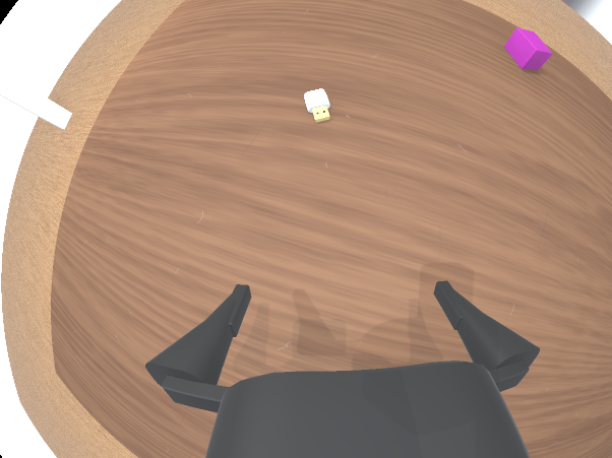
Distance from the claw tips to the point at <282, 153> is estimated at 11.9cm.
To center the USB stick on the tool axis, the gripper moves 1.5cm to the left and 9.8cm up.
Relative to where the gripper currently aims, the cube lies 22.7cm to the right and 20.7cm up.
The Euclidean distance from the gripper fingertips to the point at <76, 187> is 37.1cm.
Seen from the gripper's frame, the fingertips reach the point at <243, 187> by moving 7.3cm to the left, 3.5cm up and 8.3cm forward.
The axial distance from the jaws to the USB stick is 10.5cm.
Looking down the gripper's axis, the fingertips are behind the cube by 13.8cm.
